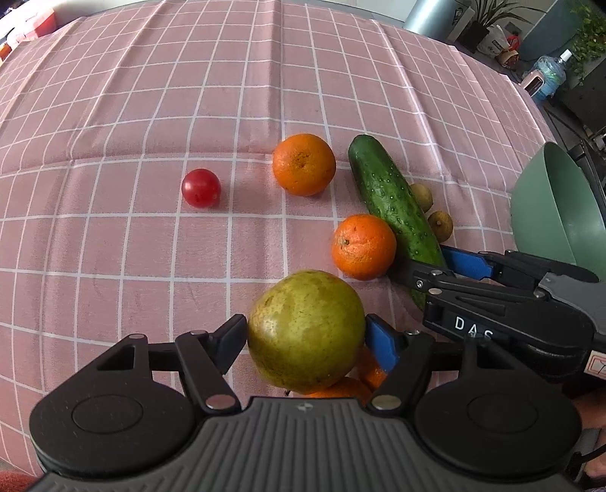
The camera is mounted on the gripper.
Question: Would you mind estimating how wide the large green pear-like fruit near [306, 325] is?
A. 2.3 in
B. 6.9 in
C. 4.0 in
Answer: A.

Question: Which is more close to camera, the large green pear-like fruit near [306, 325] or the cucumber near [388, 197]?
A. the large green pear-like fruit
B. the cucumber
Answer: A.

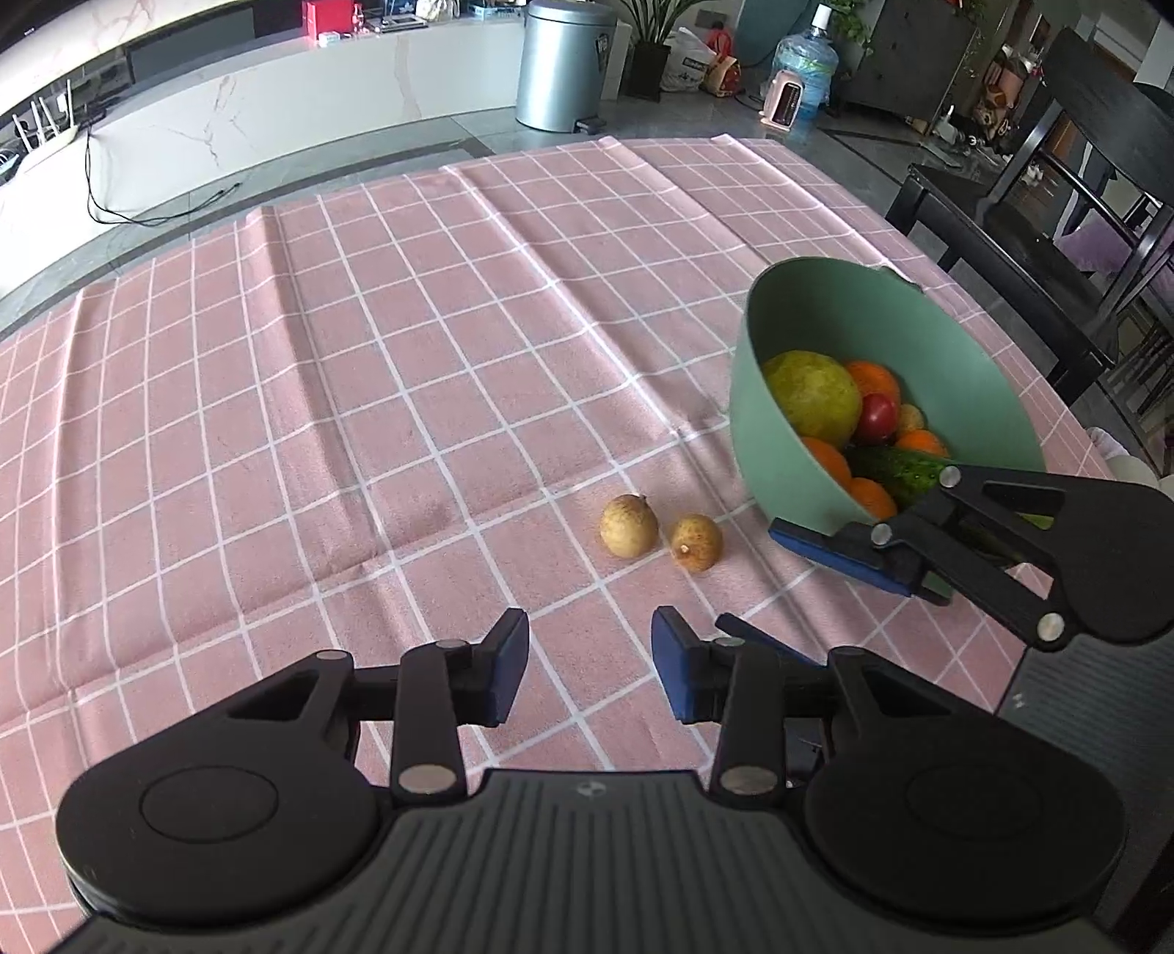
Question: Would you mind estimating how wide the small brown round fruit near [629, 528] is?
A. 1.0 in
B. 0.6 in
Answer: A.

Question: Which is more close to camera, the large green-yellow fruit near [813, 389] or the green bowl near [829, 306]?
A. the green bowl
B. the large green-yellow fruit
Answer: B.

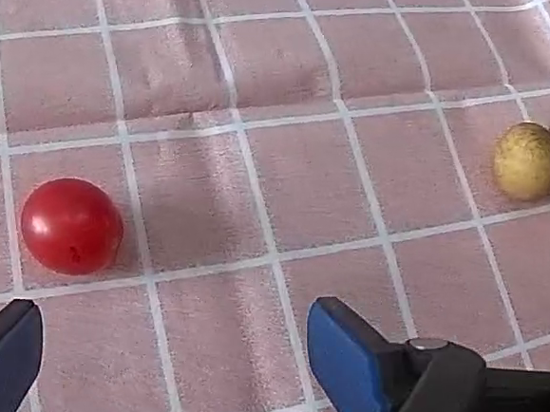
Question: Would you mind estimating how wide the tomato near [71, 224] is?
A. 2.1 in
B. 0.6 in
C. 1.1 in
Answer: C.

